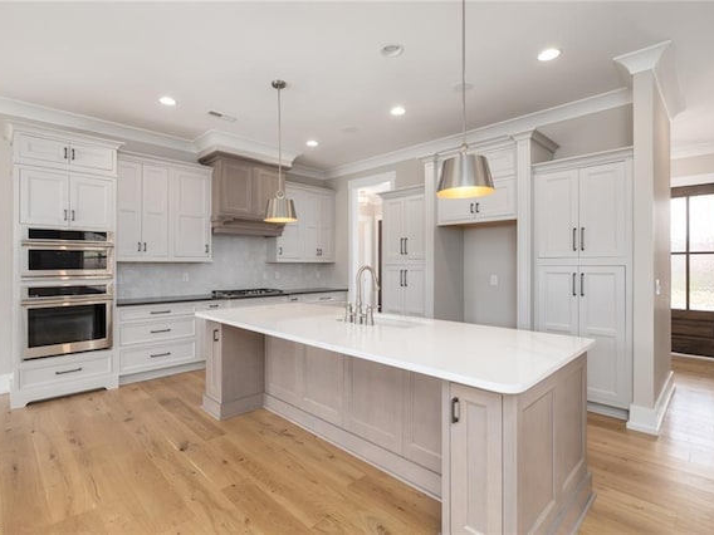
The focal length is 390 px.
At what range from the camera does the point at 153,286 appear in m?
4.70

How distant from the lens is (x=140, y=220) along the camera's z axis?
4.35 m

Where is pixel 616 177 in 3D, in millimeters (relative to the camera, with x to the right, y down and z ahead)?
(2094, -727, 3244)

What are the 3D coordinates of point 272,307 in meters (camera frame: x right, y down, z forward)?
(-0.77, 0.36, 3.52)

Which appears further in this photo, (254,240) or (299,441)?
(254,240)

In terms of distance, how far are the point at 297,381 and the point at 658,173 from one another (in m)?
3.27

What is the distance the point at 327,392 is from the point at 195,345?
8.10 ft

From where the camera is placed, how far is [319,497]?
6.98ft

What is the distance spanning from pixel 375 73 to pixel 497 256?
245 cm

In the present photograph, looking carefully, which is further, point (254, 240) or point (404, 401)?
point (254, 240)

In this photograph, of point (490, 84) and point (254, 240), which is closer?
point (490, 84)

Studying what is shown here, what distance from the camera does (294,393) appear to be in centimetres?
308

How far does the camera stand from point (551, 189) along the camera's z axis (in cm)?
364

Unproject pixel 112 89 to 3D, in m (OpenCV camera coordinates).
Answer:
(-2.20, -1.60, 3.46)

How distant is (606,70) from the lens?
3.22 m

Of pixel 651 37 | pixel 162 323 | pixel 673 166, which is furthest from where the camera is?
pixel 673 166

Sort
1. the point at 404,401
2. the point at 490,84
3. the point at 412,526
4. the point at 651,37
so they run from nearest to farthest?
the point at 412,526, the point at 404,401, the point at 651,37, the point at 490,84

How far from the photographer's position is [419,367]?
165 centimetres

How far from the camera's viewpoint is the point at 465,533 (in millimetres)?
1630

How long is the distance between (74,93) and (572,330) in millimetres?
4974

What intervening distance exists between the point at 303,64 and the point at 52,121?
284cm

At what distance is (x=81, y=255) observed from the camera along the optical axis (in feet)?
12.1

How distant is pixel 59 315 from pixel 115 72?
88.1 inches
